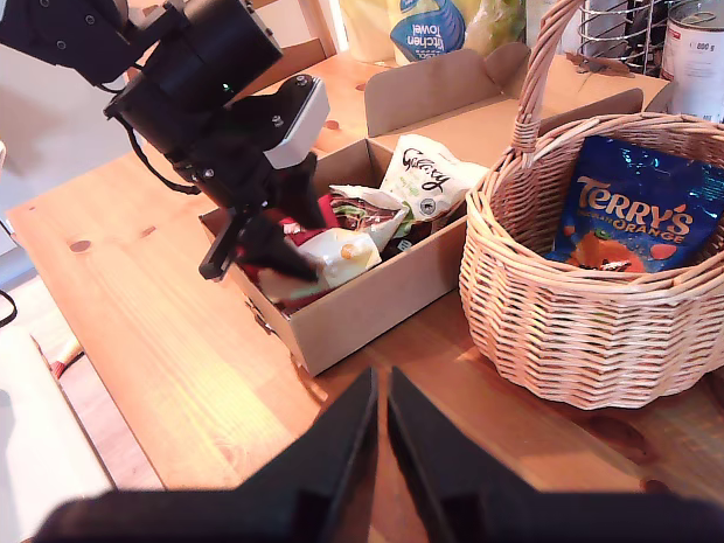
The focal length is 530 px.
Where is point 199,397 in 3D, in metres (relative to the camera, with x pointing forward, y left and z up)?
(0.435, 0.133, -0.103)

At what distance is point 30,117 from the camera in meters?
1.70

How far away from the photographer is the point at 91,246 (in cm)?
65.2

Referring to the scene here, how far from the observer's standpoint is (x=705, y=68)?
0.53 meters

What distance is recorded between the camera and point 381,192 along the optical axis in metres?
0.51

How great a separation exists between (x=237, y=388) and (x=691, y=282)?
329 millimetres

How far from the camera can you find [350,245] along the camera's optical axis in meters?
0.43

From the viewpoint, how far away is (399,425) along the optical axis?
10.0cm

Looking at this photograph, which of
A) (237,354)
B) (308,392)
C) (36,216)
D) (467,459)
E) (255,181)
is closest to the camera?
(467,459)

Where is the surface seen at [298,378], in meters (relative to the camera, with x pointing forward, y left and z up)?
(0.429, 0.051, -0.087)

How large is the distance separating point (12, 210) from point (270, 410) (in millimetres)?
602

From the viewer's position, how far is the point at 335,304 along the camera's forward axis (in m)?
0.40

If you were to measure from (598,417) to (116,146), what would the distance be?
75.90 inches

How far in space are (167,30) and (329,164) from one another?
0.27 m

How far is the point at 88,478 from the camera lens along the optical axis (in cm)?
39.1

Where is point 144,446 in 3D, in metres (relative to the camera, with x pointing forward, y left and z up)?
(0.409, 0.166, -0.134)

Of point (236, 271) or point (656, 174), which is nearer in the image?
point (656, 174)

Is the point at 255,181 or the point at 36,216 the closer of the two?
the point at 255,181

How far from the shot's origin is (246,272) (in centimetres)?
45.4

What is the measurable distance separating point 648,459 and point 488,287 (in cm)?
14.3

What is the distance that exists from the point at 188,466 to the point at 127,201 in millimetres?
457

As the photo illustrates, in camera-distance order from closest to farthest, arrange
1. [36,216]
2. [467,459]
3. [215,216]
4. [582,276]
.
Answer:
[467,459] < [582,276] < [215,216] < [36,216]

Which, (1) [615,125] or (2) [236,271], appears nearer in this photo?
(1) [615,125]
